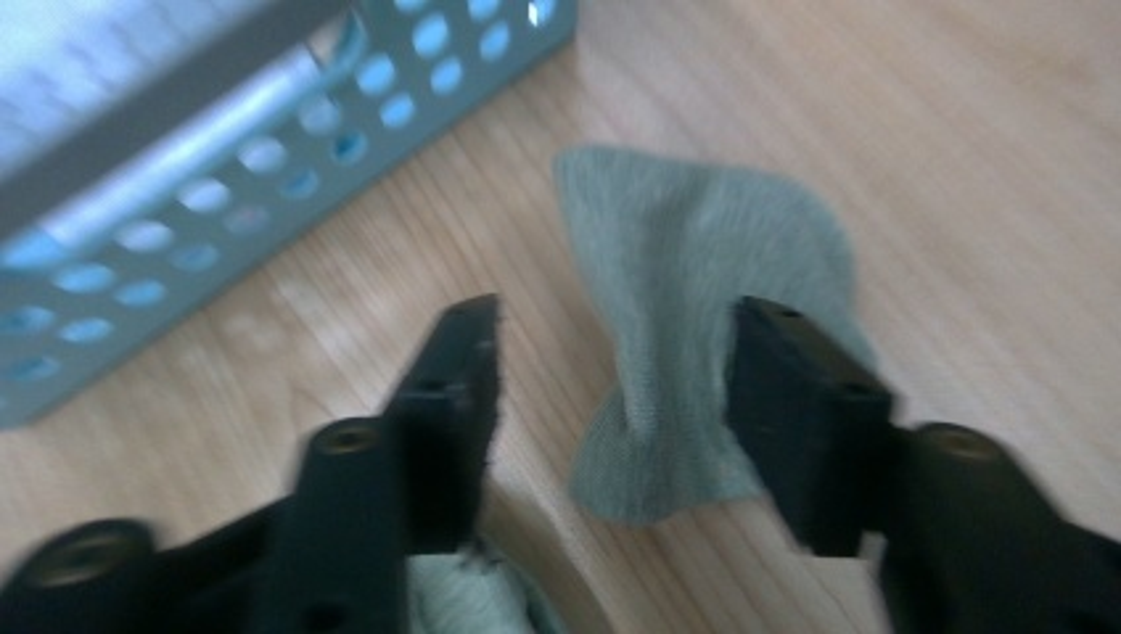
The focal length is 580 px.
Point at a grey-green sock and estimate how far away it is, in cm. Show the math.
Pixel: (694, 233)
Edges: (708, 168), (725, 498)
Size in the image = sqrt((725 - 708)^2 + (498 - 168)^2) = 330 px
Real size: about 8.2 cm
Distance from the camera = focal length * real size / size in the image = 580 * 8.2 / 330 = 14.4 cm
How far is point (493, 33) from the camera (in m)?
0.140
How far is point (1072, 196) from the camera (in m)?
0.151
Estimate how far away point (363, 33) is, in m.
0.113
